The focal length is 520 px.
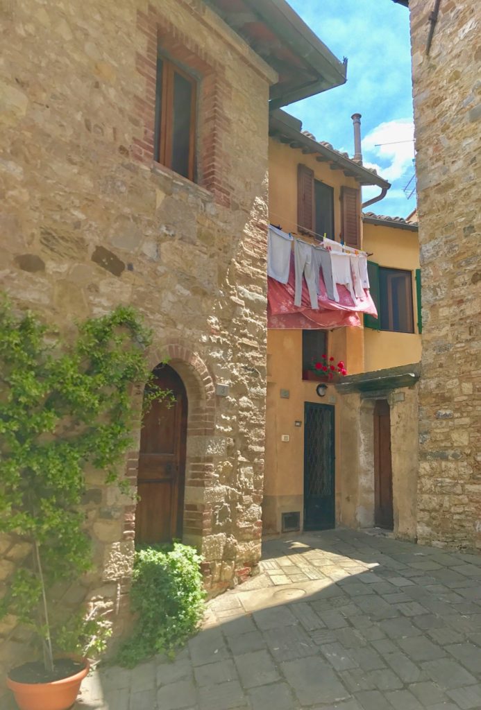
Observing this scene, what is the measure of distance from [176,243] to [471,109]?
4994 mm

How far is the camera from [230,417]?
206 inches

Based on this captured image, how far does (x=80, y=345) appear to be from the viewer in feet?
12.5

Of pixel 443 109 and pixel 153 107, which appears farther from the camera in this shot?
pixel 443 109

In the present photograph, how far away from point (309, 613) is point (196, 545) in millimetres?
1137

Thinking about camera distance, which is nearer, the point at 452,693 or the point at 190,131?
the point at 452,693

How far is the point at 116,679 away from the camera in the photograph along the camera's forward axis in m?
3.55

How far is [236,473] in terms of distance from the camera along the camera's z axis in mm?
5234

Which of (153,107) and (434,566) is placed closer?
(153,107)

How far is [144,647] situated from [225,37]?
6.04m

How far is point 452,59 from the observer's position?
7469 millimetres

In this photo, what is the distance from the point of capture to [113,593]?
3.95 metres

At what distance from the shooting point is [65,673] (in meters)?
3.20

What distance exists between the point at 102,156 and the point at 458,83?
5.66 m

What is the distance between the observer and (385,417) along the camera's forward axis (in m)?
8.74

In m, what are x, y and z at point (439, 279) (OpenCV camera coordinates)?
(2.83, -1.08, 7.37)

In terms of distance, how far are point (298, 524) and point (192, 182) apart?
18.3ft

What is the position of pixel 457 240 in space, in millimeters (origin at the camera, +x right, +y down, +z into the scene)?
(3020, -1592, 7230)

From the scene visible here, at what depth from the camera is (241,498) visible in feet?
17.3

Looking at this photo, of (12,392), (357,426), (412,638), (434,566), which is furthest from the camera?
(357,426)

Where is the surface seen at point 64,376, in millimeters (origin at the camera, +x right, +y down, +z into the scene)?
(-1187, 147, 3490)

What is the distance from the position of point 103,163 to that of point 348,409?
20.1 feet

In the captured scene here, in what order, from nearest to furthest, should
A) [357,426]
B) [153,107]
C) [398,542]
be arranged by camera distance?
[153,107], [398,542], [357,426]
